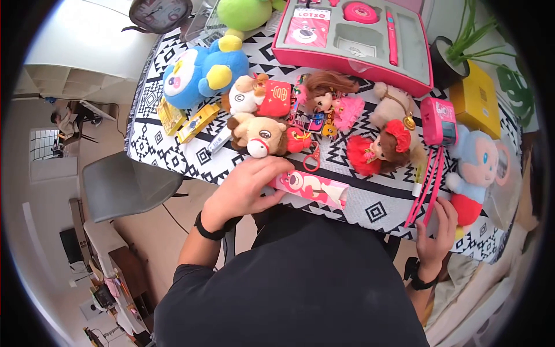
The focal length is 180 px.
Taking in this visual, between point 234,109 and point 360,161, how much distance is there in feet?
0.83

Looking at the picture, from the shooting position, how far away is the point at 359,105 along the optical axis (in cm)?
25.8

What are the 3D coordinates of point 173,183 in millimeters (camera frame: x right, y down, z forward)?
(-504, 43, 803)

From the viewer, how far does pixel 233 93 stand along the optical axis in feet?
1.01

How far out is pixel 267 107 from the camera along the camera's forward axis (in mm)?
316

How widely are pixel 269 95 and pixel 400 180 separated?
30.7 centimetres

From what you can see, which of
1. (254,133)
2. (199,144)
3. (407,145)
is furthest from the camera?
(199,144)

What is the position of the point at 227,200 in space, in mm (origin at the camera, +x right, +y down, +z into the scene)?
(-79, 43, 298)

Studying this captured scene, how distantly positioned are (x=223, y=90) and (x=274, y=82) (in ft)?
0.34

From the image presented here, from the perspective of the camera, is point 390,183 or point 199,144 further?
point 199,144

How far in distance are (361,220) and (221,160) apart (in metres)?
0.33

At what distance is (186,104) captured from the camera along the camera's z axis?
1.144ft

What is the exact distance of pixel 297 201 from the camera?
35.6cm

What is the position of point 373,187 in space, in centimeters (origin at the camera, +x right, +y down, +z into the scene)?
(19.7, 2.4, 31.2)

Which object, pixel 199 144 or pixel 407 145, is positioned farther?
pixel 199 144

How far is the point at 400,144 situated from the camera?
0.21 meters

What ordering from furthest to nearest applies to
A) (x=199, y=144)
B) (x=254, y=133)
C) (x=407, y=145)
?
(x=199, y=144) → (x=254, y=133) → (x=407, y=145)

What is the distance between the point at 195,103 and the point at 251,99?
5.89 inches

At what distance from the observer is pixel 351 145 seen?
0.31 m

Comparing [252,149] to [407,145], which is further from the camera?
[252,149]

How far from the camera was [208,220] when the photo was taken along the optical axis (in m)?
0.32

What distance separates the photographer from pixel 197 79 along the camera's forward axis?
0.31 metres

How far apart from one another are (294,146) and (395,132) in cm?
17.3
